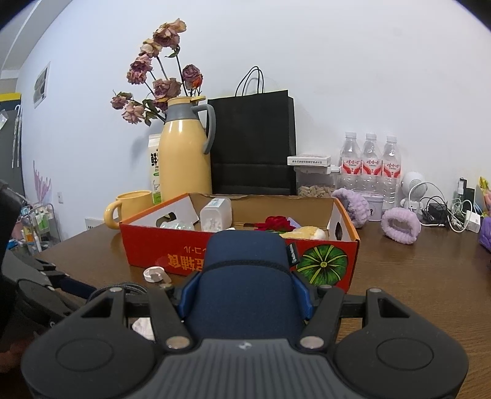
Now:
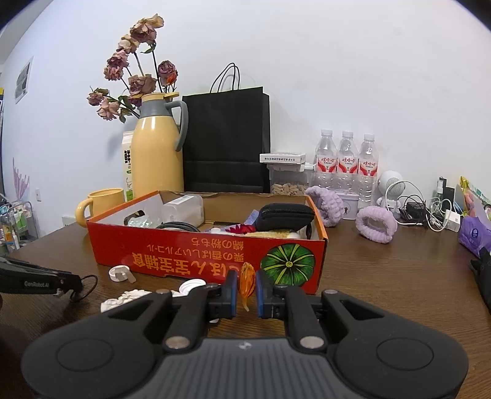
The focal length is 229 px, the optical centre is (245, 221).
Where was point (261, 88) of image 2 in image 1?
[286, 91]
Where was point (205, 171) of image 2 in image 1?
[233, 173]
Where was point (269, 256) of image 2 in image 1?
[305, 256]
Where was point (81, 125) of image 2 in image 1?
[104, 128]
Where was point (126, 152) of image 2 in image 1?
[153, 155]
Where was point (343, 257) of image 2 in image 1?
[371, 258]
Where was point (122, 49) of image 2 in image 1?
[144, 53]
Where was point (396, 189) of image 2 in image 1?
[419, 190]
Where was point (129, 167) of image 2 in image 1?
[156, 169]
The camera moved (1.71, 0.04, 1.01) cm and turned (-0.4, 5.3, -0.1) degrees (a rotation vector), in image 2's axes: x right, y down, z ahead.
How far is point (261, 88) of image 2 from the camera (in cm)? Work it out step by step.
In image 1: (286, 91)
Lens distortion: too large to triangulate
Depth by eye: about 50.0 cm
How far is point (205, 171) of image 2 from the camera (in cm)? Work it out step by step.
In image 1: (233, 173)
Lens distortion: small
With the camera's turn undone = (233, 173) rotated by (0.4, -5.3, 0.1) degrees = (212, 171)
Shift in x = 212 - 205 = 7 px, too small to triangulate
Depth by eye: about 62.1 cm
